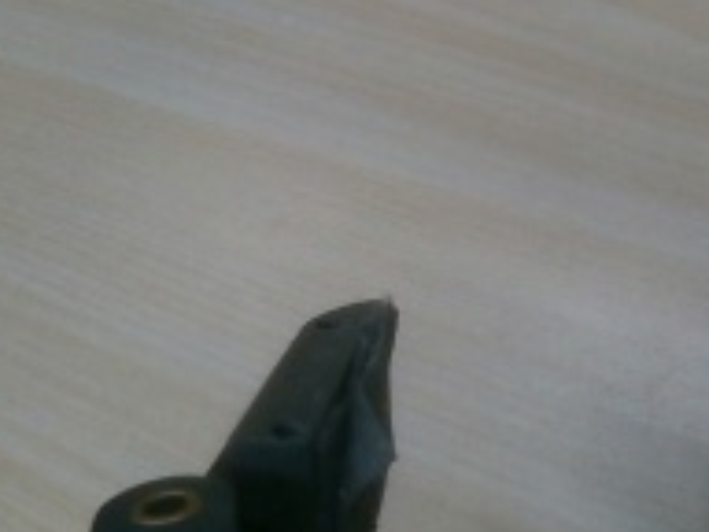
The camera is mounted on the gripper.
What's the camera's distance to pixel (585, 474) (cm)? 12.8
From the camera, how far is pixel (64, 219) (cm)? 19.4
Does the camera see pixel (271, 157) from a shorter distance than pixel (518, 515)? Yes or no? No
